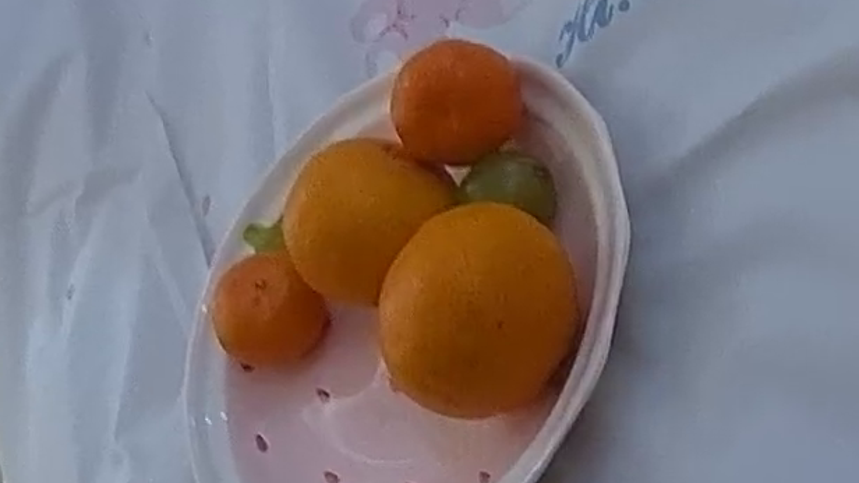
Is the big orange at (479, 321) narrow enough for the jaws at an opening of 3.2 inches? Yes or no?
yes
What horizontal direction, left or right, takes the plate at (322, 473) to the green fruit at (509, 176) in this picture?
right
is the plate at (322, 473) down or up from the green fruit at (509, 176) in the photo? one word answer
down
To reach the big orange at (479, 321), which way would the plate at (322, 473) need to slide across the image, right or left?
right
In the frame, which way do you look from the green fruit at (509, 176) to find the big orange at (479, 321): down or up?
down
